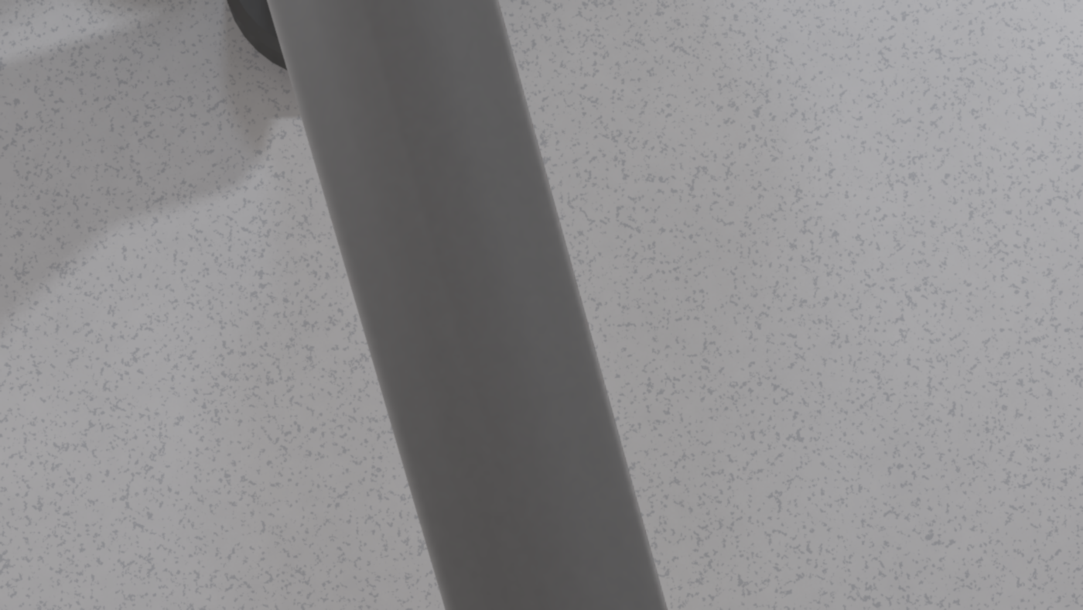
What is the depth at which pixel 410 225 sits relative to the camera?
760 mm

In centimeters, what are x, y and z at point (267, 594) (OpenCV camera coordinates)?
(-10.5, 11.1, 130.4)

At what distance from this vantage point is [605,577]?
2.565ft

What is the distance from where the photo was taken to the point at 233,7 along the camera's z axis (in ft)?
4.29

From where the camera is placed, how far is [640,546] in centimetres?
79.2

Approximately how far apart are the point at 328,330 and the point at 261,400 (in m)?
0.04

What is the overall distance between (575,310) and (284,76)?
22.63 inches

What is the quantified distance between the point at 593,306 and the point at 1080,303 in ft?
0.62

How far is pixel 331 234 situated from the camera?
132.7 centimetres

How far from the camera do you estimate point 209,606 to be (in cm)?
130.3

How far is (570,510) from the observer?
2.546 feet

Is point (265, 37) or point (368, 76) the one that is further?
point (265, 37)

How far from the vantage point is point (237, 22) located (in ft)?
4.36

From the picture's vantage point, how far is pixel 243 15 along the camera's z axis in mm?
1307

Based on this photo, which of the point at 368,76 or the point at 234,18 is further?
the point at 234,18

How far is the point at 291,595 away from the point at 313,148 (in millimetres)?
551

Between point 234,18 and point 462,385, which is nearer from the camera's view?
point 462,385

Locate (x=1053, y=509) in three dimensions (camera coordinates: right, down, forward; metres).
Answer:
(0.198, 0.079, 1.310)

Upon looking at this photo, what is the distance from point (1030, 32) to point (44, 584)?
0.44 meters

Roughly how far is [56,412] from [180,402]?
0.05m

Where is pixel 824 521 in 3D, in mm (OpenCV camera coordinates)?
(109, 83, 1309)
